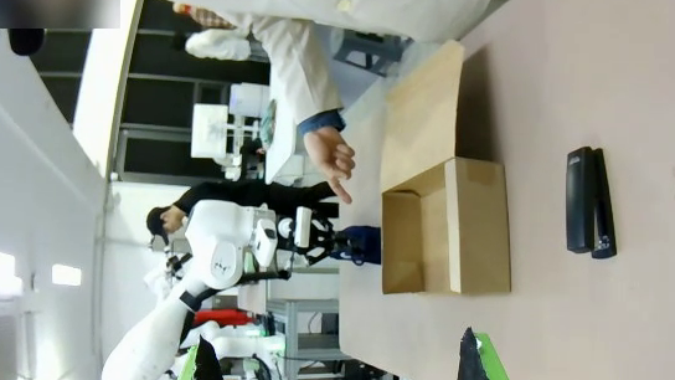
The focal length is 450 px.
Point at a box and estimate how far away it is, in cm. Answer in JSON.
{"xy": [448, 184], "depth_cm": 59.0}
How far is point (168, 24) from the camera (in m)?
6.950
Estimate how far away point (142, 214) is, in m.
6.228
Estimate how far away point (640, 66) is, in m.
0.379
